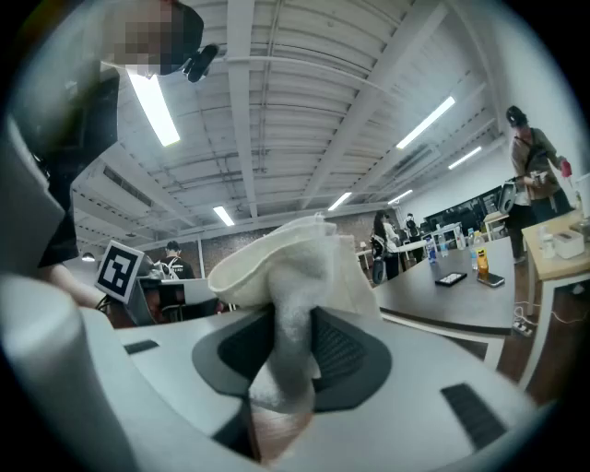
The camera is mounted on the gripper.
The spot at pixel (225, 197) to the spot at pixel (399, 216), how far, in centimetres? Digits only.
629.0
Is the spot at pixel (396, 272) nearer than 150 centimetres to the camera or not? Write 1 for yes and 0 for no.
0
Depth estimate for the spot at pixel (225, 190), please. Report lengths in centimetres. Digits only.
295.0
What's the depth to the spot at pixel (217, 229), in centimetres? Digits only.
420.6
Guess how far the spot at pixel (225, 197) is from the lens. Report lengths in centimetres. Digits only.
326.5
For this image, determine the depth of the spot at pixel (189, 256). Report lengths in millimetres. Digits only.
3858
